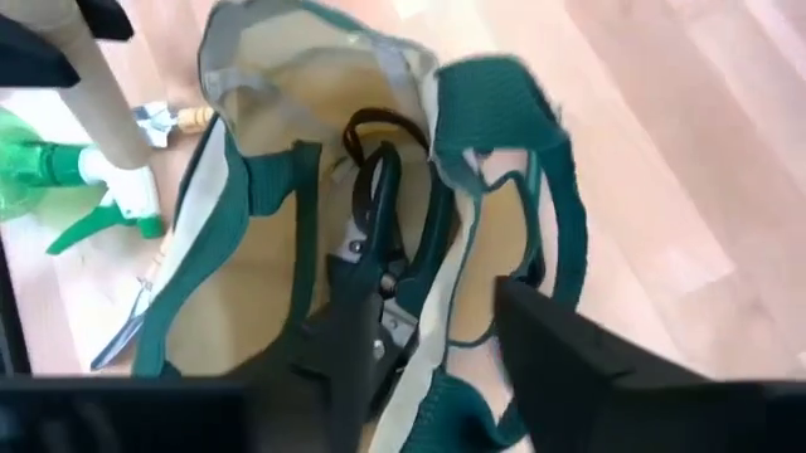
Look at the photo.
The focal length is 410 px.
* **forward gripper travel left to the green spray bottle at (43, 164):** 18.9 cm
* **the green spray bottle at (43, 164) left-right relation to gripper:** left
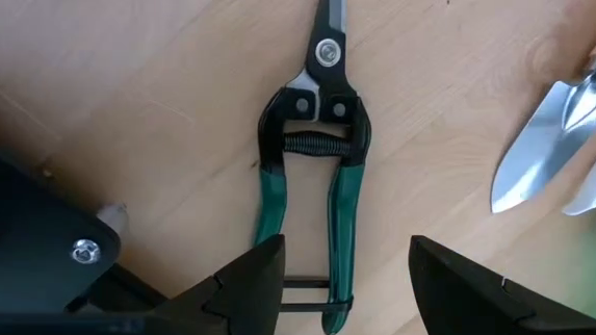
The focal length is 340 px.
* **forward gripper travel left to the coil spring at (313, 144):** 4.0 cm
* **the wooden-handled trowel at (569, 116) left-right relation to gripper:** right
